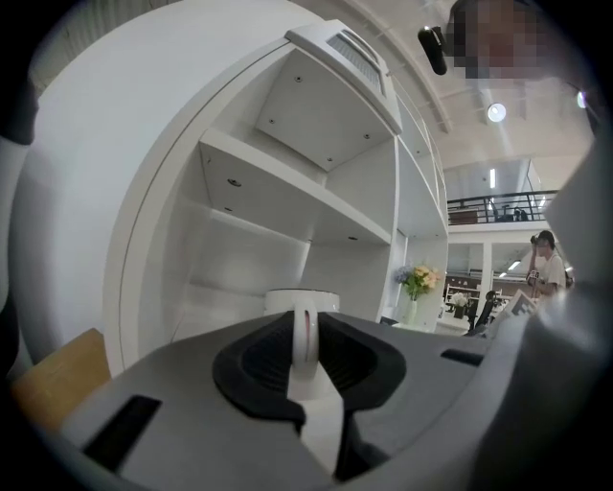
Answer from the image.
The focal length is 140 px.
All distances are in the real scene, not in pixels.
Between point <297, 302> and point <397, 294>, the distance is 890mm.
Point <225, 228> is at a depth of 304mm.
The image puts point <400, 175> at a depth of 367mm.
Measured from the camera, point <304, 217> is 193mm away.
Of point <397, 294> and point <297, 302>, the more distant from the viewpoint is point <397, 294>.
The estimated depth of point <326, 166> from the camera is 411mm.
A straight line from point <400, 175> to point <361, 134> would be 194mm long.
